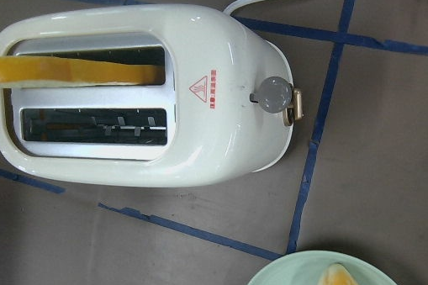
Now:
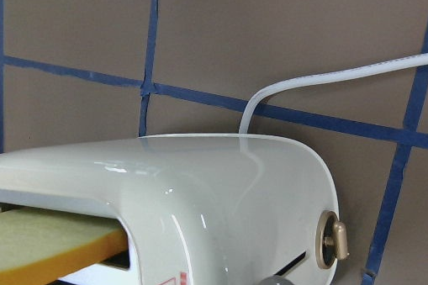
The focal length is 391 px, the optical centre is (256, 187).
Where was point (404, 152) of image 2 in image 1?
[338, 48]
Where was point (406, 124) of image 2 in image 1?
[340, 28]
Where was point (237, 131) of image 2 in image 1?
hidden
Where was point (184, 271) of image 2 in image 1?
[214, 68]
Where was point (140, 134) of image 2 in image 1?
hidden
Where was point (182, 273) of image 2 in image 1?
[212, 71]
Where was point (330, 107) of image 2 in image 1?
[285, 17]
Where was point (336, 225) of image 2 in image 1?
[295, 91]
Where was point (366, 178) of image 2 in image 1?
[311, 70]
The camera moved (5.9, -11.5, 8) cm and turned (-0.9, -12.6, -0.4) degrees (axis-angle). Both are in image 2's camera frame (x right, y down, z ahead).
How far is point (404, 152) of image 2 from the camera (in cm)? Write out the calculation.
Same point in image 1: (338, 48)
Lens distortion: small
Corrected for the turn = (338, 48) rotated by (0.9, 12.6, 0.4) degrees = (436, 31)
Parallax in y = 31 - 152 = -121 px
Pixels from centre = 31 - 187 = -156 px
Depth = (focal length * move down - pixels from centre * move ahead) / parallax = (391 * (-11.5) - (-156) * 8) / (-121) = (-4496.5 - (-1248)) / (-121) = -3248.5 / (-121) = 26.8 cm
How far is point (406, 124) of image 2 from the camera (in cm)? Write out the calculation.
Same point in image 1: (340, 28)
Lens distortion: small
Corrected for the turn = (340, 28) rotated by (0.9, 12.6, 0.4) degrees = (438, 9)
Parallax in y = 9 - 124 = -115 px
Pixels from centre = 9 - 187 = -178 px
Depth = (focal length * move down - pixels from centre * move ahead) / parallax = (391 * (-11.5) - (-178) * 8) / (-115) = (-4496.5 - (-1424)) / (-115) = -3072.5 / (-115) = 26.7 cm
